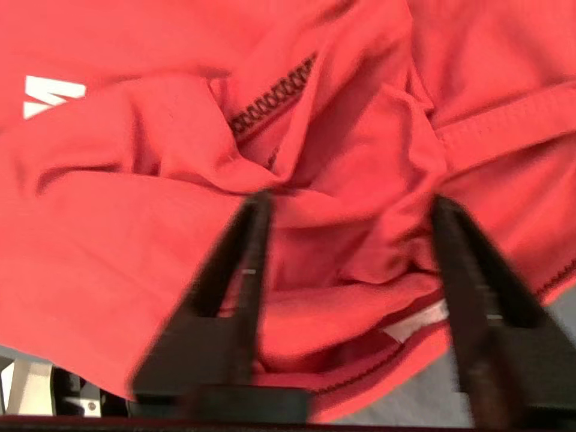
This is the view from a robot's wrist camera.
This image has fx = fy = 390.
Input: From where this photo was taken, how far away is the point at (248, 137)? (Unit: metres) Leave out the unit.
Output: 0.124
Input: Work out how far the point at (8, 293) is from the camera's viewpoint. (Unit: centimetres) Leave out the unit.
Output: 15.8
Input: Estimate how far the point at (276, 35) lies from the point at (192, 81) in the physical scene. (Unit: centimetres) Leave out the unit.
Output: 2.9
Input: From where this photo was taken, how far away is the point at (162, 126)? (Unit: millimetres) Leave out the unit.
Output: 125
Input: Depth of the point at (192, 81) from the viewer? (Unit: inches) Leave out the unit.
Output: 4.8
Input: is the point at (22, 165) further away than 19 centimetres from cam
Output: no
